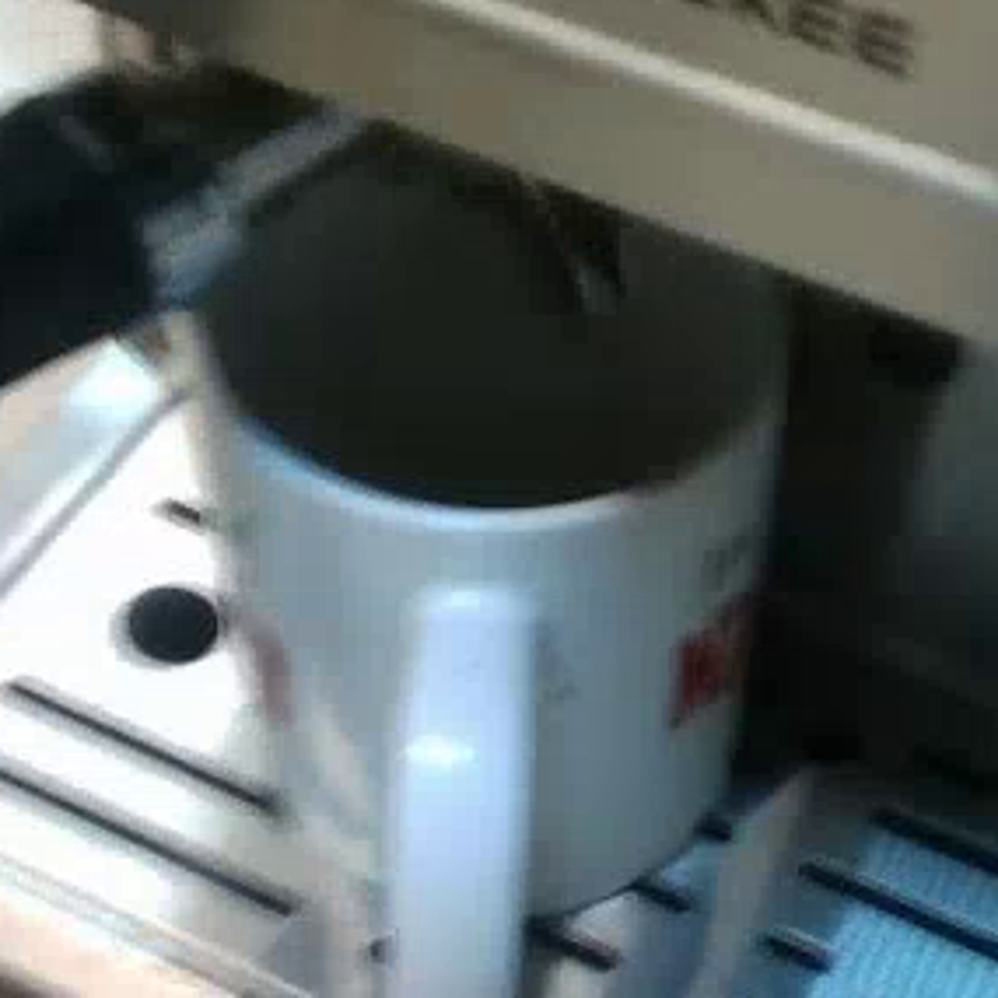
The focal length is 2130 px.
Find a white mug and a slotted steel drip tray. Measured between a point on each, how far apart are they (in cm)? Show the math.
White mug: pixel (491, 477), depth ≈ 31.5 cm
Slotted steel drip tray: pixel (957, 947), depth ≈ 34.8 cm
Offset across the image ≈ 10.3 cm
Depth offset = 34.8 − 31.5 = 3.3 cm
Total distance = √(offset across the image² + depth offset²) = √(10.3² + 3.3²) = 10.8 cm
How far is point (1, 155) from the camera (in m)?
0.23
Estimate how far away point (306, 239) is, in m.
0.28
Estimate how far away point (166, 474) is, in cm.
39.6
